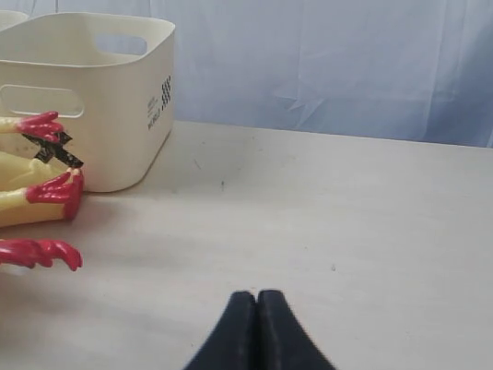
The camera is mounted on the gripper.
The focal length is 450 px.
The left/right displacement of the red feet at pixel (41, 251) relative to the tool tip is 5.4 in to the left.
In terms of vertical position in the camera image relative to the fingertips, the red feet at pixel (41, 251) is further up.
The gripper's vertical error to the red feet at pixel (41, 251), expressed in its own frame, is 2.2 in down.
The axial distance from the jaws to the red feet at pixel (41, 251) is 6.4 in.
